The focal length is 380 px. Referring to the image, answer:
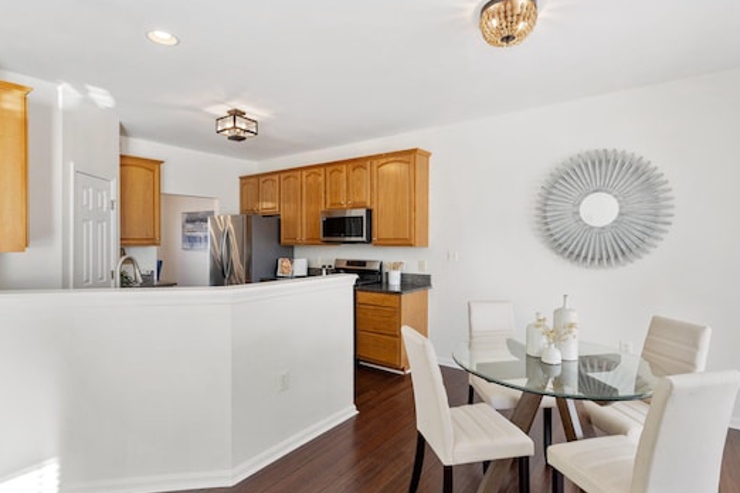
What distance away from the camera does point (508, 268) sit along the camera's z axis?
3.69 m

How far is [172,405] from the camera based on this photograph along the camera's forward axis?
7.01 ft

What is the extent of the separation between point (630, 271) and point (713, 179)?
886 millimetres

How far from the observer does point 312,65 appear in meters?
2.67

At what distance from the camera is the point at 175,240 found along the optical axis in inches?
248

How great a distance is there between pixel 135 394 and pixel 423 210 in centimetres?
304

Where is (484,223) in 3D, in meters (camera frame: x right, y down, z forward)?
(1.19, -0.24, 3.85)

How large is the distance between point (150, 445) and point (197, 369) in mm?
476

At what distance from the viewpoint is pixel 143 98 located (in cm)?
334

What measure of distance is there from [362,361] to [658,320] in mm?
2841

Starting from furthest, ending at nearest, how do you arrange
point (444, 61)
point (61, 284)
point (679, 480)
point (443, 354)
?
point (443, 354) > point (61, 284) > point (444, 61) > point (679, 480)

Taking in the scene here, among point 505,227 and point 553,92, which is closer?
point 553,92

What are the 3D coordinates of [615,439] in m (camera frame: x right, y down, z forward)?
(1.14, 0.89, 1.69)

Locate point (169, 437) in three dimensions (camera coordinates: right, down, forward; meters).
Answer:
(-1.11, 1.06, 2.14)

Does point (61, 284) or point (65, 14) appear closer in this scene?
point (65, 14)

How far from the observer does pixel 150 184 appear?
460 cm

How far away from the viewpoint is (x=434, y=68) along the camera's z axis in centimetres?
268

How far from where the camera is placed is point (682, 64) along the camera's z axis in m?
2.57

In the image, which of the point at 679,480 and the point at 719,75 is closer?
the point at 679,480

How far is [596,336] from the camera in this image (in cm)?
321

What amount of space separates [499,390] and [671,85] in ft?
8.92

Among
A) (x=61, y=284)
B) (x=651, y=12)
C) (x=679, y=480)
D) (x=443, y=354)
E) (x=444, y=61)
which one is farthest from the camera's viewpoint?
(x=443, y=354)

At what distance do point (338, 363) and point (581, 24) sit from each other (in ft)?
8.97
